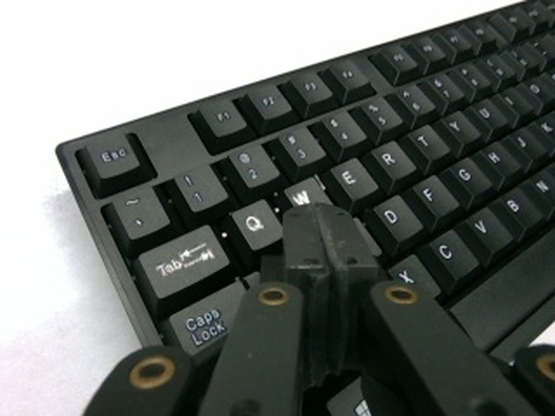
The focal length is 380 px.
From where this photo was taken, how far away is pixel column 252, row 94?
5.3 inches, roughly.

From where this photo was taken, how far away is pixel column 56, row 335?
4.2 inches, roughly.

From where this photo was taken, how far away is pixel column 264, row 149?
5.1 inches, roughly.

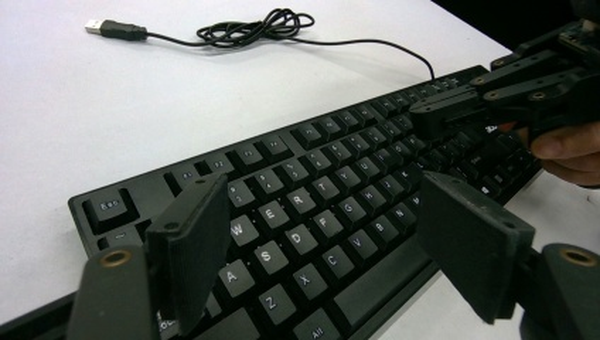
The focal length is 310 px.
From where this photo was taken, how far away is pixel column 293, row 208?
6.6 inches, roughly.

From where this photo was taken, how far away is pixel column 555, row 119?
6.6 inches, roughly.

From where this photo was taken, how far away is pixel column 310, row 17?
13.5 inches, roughly.

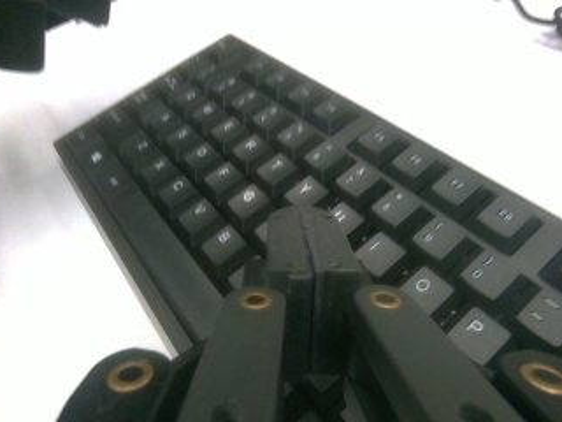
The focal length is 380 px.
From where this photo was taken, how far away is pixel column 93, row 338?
6.0 inches, roughly.

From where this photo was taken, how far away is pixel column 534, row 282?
4.7 inches, roughly.

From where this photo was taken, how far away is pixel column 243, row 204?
6.1 inches, roughly.

